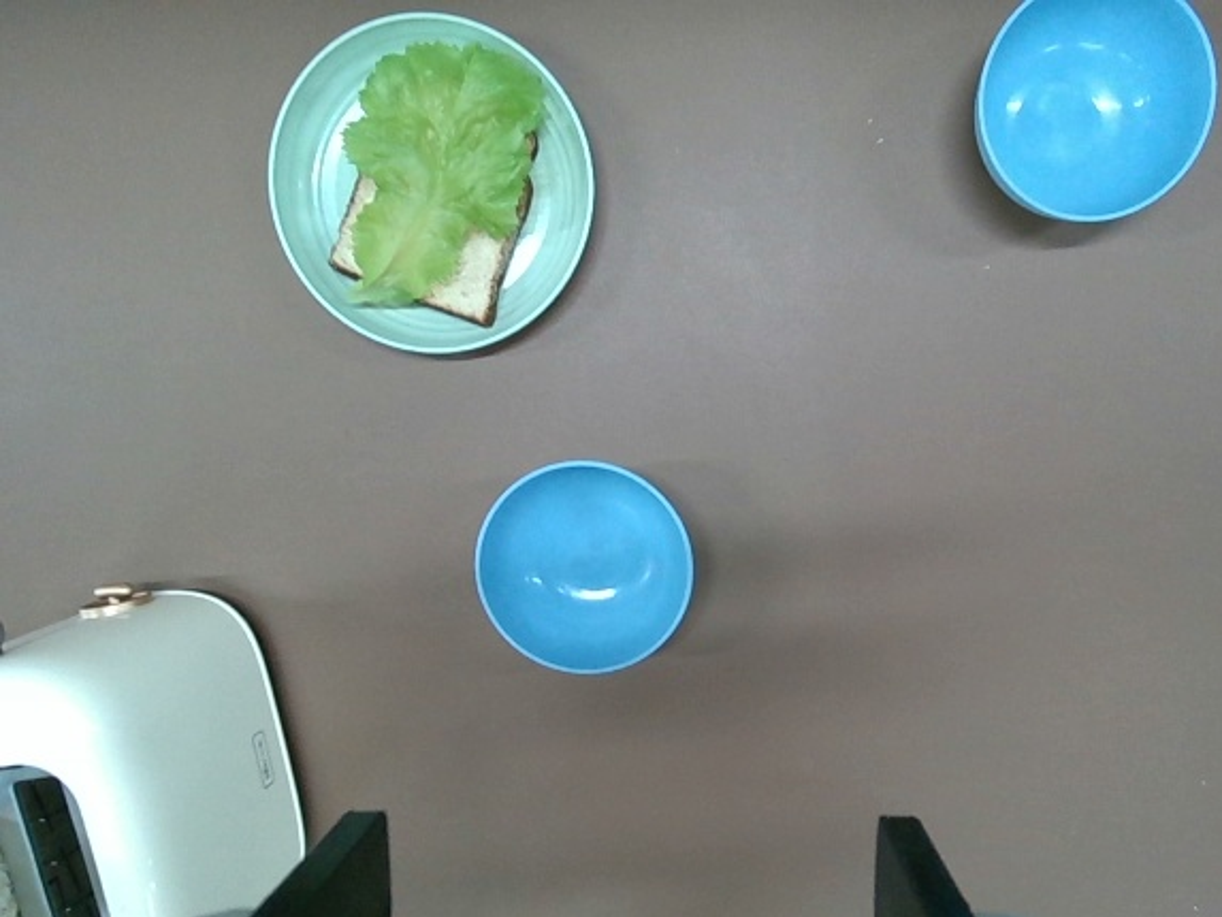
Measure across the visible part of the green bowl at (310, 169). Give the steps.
Physical size ≈ 19.9 cm
Edges: (269, 183), (593, 183)
Size in the image = 593 - 269 = 324 px
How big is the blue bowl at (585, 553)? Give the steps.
Physical size ≈ 13.5 cm
Edges: (476, 567), (692, 567)
Size in the image = 692 - 476 = 216 px
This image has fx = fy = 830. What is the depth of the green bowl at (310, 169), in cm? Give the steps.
Depth = focal length · physical size / size in the image = 830 · 19.9 / 324 = 51.0 cm
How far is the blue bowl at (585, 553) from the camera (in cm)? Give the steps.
Depth = focal length · physical size / size in the image = 830 · 13.5 / 216 = 51.9 cm
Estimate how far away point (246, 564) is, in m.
0.567
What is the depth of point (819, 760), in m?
0.584
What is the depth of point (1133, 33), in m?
0.485
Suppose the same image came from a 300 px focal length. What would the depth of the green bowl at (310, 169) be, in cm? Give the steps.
Depth = focal length · physical size / size in the image = 300 · 19.9 / 324 = 18.4 cm
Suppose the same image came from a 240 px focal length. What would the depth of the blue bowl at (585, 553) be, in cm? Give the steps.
Depth = focal length · physical size / size in the image = 240 · 13.5 / 216 = 15.0 cm
